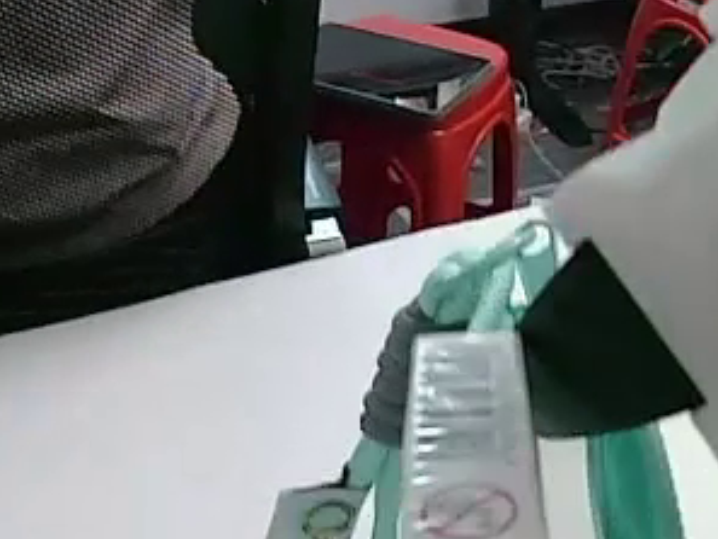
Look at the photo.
### How distant is the small eraser located at (x=472, y=513) from the spot at (x=59, y=532)?
(1) 335mm
(2) 1433mm
(3) 693mm
1

### Distance of the small eraser located at (x=472, y=513) from the lens?
(1) 183mm
(2) 129mm
(3) 259mm
(4) 366mm
2

### Which of the spot at (x=637, y=503) and the spot at (x=59, y=532) is at the front, depth-wise?
(1) the spot at (x=637, y=503)
(2) the spot at (x=59, y=532)
1

### Give me the range from the camera to the spot at (x=172, y=520).
(1) 290mm
(2) 428mm
2

### From where this photo was taken, how far away is the spot at (x=276, y=366)?
(1) 345mm
(2) 498mm
2

### Less than 400mm between the lens and the spot at (x=218, y=322)?
(1) No
(2) Yes
1

